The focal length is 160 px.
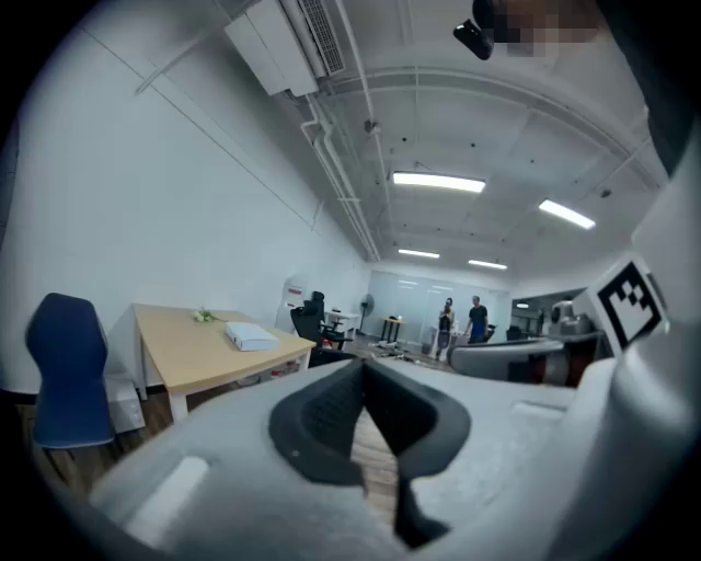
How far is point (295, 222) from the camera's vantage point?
2193mm

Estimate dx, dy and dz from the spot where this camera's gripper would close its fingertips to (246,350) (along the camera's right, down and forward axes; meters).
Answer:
(-0.606, 0.330, 0.640)

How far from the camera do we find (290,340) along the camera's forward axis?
1154 millimetres

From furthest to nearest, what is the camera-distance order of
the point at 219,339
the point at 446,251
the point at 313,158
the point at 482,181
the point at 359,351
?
the point at 446,251 → the point at 359,351 → the point at 313,158 → the point at 482,181 → the point at 219,339

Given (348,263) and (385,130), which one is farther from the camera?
(348,263)

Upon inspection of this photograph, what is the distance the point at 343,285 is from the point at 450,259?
12.148 ft

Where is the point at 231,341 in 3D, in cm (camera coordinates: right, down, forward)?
(-73.5, 36.3, 78.8)

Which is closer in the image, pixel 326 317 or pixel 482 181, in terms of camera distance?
pixel 482 181

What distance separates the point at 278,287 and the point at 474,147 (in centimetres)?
345.9

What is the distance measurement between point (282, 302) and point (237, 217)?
1.231m

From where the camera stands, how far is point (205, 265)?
1.111 metres

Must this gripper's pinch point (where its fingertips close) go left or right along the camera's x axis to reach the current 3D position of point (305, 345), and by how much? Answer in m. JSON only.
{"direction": "left", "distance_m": 0.400}

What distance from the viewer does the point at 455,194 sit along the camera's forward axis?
2.988 m

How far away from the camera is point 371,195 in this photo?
151.33 inches

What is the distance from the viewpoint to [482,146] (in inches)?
65.42

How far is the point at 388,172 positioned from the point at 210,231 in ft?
9.901

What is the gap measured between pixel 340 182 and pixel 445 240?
3908 millimetres

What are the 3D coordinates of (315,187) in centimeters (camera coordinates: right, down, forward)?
(-70.1, -151.2, 249.3)

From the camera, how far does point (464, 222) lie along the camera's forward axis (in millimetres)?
3832

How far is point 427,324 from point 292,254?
4465 mm

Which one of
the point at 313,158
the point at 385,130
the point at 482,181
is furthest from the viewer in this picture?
the point at 313,158

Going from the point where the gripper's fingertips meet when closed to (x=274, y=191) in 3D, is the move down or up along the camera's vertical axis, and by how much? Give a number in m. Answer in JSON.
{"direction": "up", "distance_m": 1.100}

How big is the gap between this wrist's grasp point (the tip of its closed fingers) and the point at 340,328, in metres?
3.466

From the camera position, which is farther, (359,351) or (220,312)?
(359,351)

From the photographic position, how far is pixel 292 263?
7.523 feet

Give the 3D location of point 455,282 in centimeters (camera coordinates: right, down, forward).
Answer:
(317.1, 10.6, 497.2)

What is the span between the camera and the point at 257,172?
1425 mm
